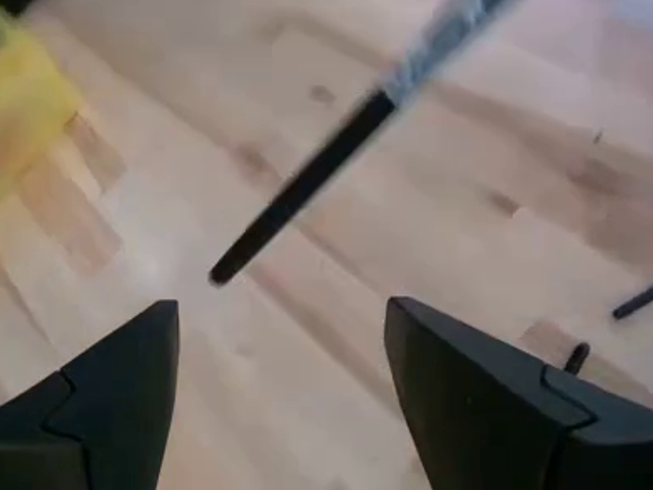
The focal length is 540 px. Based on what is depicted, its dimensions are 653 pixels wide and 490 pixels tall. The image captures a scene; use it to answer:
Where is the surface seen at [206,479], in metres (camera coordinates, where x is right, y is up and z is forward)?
(-0.068, -0.132, 0.301)

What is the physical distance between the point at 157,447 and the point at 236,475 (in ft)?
0.760

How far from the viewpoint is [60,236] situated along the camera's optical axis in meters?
0.397

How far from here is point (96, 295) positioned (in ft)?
1.206

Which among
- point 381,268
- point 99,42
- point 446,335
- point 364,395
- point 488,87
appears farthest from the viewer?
point 99,42

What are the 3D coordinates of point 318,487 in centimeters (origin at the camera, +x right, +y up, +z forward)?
(-0.5, -12.6, 28.6)

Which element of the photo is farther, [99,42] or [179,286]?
[99,42]

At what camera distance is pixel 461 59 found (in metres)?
0.365

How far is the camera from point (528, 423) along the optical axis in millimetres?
72

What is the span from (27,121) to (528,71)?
1.229 ft

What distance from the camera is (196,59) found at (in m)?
0.432

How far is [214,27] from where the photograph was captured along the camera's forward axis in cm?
44.0

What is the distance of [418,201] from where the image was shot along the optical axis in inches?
13.18

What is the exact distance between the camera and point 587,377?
278 mm

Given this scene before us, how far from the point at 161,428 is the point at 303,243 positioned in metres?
0.258

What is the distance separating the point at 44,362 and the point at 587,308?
33.5cm

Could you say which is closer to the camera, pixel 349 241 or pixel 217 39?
pixel 349 241
